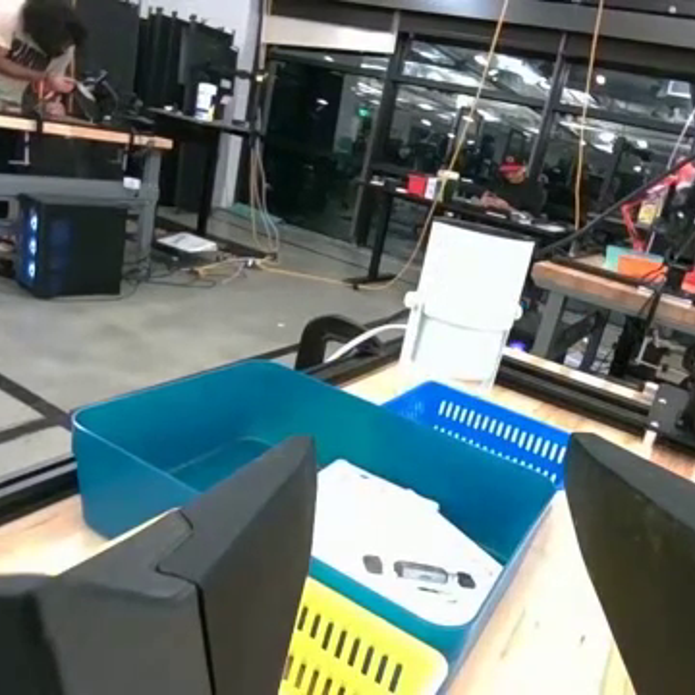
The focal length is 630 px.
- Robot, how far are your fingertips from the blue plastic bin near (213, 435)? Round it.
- 39 cm
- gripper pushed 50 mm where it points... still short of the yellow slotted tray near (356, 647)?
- yes
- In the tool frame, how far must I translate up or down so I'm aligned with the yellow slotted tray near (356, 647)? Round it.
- down by 16 cm
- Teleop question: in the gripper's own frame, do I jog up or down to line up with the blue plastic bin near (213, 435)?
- down
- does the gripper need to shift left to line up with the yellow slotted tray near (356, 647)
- yes
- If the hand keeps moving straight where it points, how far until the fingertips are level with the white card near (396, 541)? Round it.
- 21 cm
